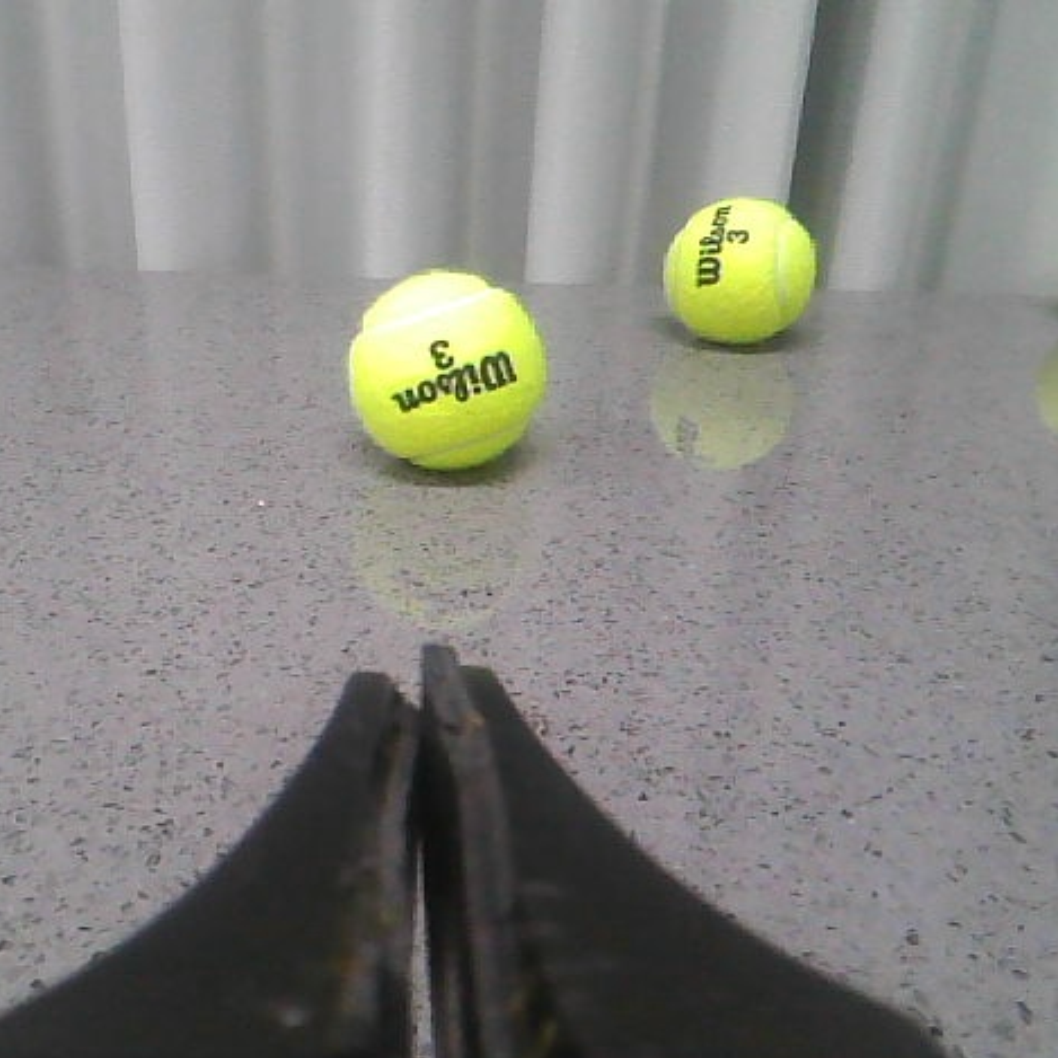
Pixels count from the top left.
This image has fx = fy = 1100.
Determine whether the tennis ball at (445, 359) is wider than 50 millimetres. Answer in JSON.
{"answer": true}
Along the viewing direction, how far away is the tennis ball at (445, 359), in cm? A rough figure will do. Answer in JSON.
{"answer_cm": 36}
